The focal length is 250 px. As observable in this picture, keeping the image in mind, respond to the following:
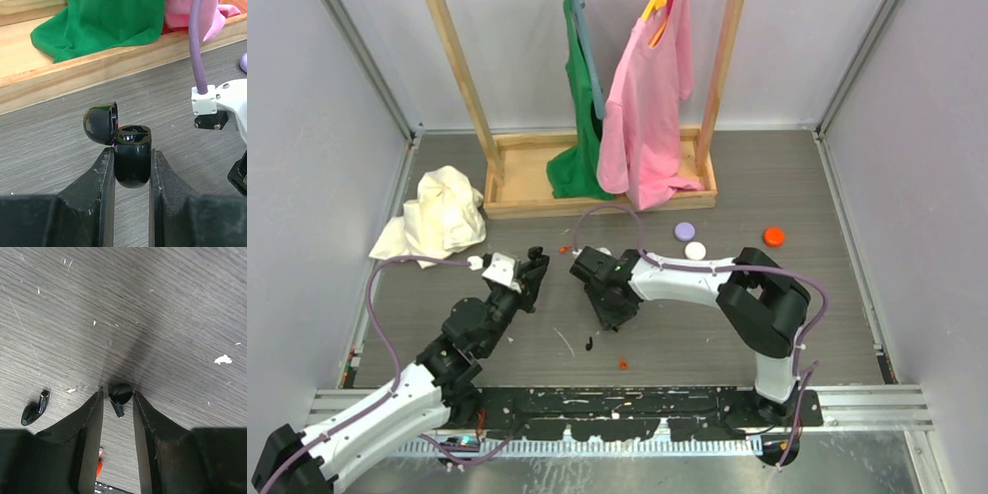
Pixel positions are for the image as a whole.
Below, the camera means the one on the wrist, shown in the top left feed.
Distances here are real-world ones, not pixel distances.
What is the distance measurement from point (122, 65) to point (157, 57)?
0.07 metres

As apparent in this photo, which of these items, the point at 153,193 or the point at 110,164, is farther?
the point at 110,164

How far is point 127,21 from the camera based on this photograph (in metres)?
0.38

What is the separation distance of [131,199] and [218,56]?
321 millimetres

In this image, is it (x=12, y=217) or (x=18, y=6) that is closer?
(x=12, y=217)

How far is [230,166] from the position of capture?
0.32 metres

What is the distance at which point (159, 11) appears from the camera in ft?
1.10

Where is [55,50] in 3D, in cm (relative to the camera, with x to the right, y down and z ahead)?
(-11.0, -12.0, 41.1)

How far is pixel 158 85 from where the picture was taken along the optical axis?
0.41 metres

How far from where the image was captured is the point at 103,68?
1.251 feet

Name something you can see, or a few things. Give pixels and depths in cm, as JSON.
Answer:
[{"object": "black charging case", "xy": [132, 157], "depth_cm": 12.5}]

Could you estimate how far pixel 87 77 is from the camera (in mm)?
381

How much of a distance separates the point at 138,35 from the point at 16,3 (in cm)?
25.3

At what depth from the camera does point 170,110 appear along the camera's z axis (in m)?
0.37

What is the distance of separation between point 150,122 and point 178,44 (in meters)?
0.15

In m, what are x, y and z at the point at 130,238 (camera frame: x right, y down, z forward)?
(0.008, 0.122, 0.262)

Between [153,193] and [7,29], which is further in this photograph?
[7,29]

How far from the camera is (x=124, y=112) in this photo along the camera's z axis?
370 millimetres
